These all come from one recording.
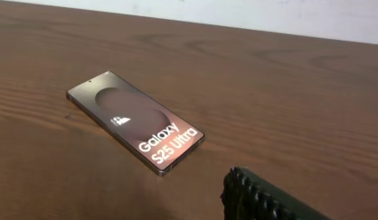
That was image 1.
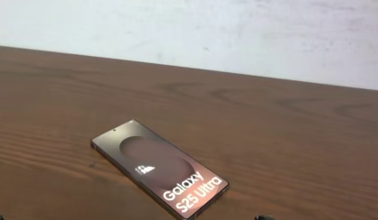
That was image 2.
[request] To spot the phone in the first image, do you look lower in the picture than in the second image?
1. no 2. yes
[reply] 1. no
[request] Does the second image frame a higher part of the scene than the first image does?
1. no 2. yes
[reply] 2. yes
